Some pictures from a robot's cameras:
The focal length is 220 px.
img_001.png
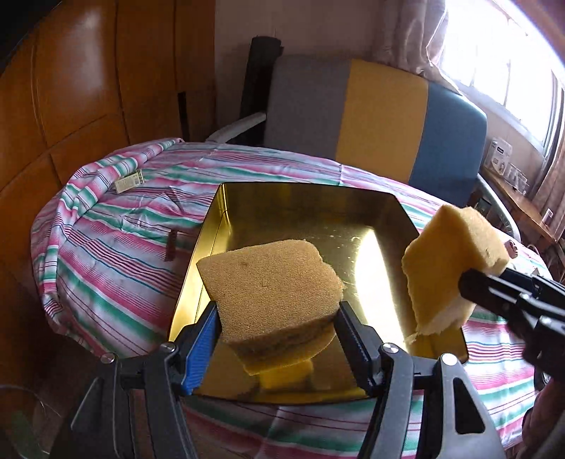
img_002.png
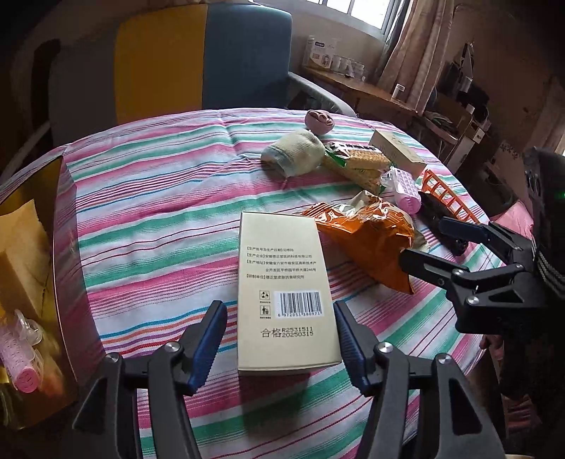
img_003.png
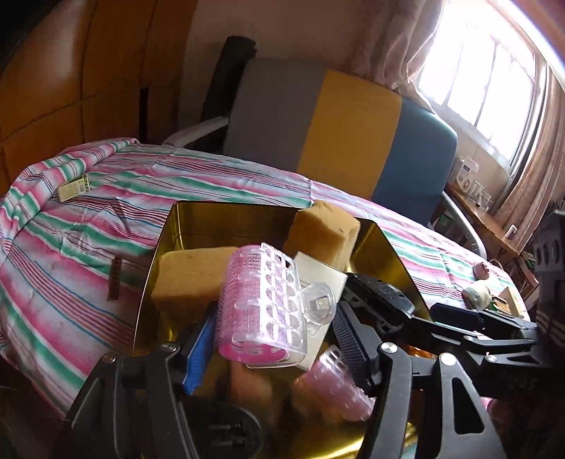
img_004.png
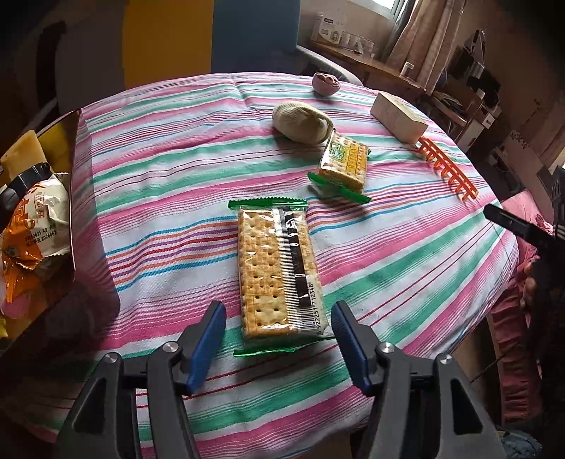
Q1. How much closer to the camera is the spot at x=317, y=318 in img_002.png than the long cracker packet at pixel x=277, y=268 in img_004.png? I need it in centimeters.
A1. 2.2 cm

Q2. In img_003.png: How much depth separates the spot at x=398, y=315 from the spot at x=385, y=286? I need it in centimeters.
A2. ~4.2 cm

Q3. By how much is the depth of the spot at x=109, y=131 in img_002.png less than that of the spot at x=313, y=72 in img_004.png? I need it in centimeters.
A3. 67.8 cm

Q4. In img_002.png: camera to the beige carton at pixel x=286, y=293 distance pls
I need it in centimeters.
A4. ~10.8 cm

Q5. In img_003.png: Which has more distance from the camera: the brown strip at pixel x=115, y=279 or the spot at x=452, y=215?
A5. The spot at x=452, y=215

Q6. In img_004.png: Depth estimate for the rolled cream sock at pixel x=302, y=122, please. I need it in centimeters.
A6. ~20.0 cm

